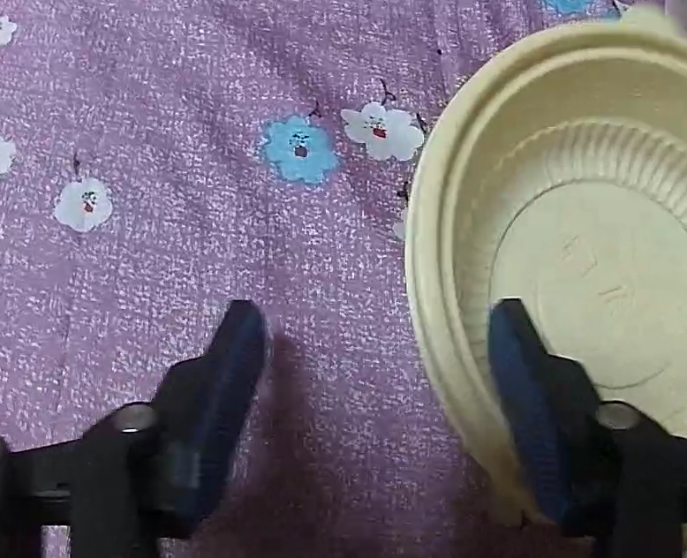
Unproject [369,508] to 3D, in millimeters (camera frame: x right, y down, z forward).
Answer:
(6, 62, 136)

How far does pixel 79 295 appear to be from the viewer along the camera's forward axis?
14.1cm

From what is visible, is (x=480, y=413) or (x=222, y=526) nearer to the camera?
(x=480, y=413)

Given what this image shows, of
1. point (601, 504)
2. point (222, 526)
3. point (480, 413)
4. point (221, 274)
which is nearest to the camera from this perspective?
point (601, 504)

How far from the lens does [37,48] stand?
0.164 metres

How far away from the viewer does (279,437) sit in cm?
13.9

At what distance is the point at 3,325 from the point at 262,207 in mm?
86

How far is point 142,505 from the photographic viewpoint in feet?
0.231

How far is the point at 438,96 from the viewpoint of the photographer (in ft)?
0.593

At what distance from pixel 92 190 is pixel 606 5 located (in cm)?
21.2

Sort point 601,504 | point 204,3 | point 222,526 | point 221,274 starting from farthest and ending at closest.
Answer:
1. point 204,3
2. point 221,274
3. point 222,526
4. point 601,504

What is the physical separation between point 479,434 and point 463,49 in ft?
0.487

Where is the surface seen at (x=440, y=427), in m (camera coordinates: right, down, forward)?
(0.026, 0.042, 0.145)

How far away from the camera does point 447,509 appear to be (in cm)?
13.8

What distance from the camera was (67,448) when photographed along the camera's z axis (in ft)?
0.274

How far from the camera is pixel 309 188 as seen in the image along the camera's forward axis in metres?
0.163

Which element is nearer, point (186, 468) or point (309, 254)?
point (186, 468)

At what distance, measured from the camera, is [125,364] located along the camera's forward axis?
138 mm

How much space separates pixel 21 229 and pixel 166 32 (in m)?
0.087

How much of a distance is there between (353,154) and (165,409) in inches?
4.18

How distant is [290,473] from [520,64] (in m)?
0.124

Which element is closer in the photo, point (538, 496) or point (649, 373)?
point (538, 496)

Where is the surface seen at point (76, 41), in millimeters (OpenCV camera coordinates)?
(-99, -81, 167)
